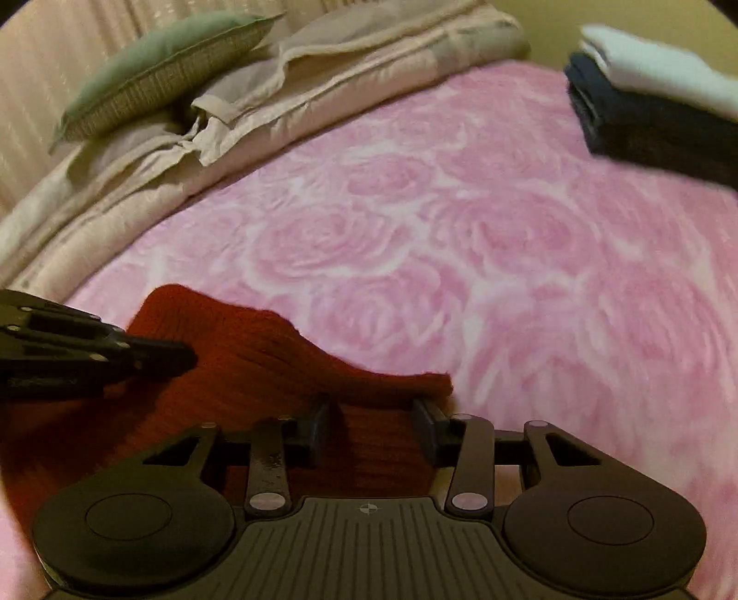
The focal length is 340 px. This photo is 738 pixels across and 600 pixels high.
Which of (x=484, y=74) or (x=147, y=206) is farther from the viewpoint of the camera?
(x=484, y=74)

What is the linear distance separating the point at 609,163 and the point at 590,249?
0.556 ft

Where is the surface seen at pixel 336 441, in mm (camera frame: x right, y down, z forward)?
(-13, 49, 132)

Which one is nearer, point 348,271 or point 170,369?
point 170,369

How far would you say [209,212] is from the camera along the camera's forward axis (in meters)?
0.412

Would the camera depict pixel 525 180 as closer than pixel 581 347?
No

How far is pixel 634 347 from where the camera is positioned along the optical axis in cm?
17.1

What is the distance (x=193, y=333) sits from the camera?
169mm

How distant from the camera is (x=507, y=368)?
0.615ft

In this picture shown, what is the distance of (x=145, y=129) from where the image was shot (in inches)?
15.15

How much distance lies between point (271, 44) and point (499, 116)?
0.376 meters

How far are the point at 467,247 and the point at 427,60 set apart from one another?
48.3 centimetres

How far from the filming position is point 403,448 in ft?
0.430

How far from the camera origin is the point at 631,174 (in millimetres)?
272

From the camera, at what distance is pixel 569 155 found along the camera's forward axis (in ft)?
1.029

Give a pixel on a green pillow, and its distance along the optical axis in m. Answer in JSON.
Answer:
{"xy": [161, 69], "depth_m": 0.343}

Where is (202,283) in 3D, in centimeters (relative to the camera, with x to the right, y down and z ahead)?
(-16.7, -3.7, 31.7)

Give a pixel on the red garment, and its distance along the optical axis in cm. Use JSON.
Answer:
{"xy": [258, 364], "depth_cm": 14.3}

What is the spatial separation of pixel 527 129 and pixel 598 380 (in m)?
0.356
